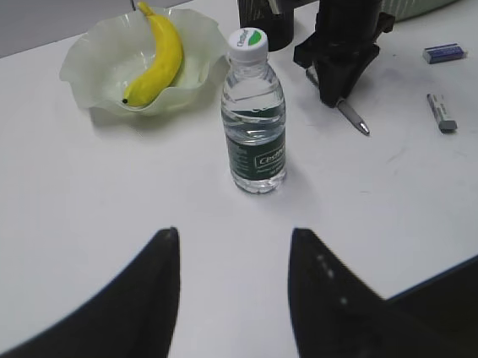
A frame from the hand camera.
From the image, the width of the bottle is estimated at 5.6 cm.
